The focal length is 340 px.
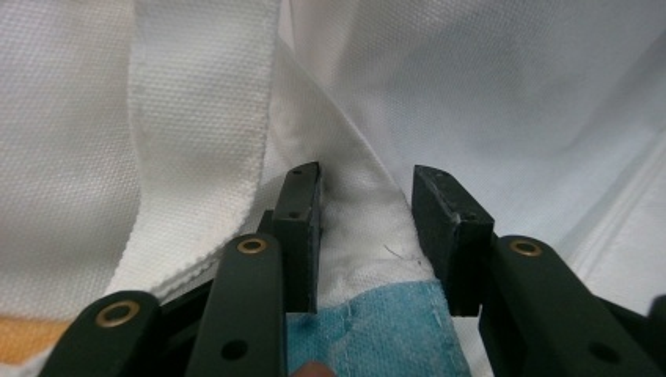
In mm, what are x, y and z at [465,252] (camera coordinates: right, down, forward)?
(30, 14, 77)

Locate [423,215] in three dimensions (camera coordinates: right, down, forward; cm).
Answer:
(2.5, 0.8, 9.4)

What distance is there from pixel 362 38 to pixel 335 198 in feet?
0.190

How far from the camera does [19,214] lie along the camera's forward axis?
105 mm

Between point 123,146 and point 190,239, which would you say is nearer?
point 190,239

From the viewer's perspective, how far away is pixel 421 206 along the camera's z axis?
0.314 feet

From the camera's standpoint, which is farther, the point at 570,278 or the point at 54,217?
the point at 54,217

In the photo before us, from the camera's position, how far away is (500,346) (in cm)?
6.7

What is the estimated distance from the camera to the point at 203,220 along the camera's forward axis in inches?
3.39

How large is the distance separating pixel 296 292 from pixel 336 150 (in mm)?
44

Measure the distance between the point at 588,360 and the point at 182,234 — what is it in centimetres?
8.3

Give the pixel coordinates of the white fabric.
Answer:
[489,95]

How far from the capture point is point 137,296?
60 mm

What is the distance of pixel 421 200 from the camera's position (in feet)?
0.316

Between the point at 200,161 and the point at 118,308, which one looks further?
the point at 200,161

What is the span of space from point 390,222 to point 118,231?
0.277 ft

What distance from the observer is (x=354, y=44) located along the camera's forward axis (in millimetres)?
118

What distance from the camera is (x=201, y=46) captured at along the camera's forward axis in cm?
7.7
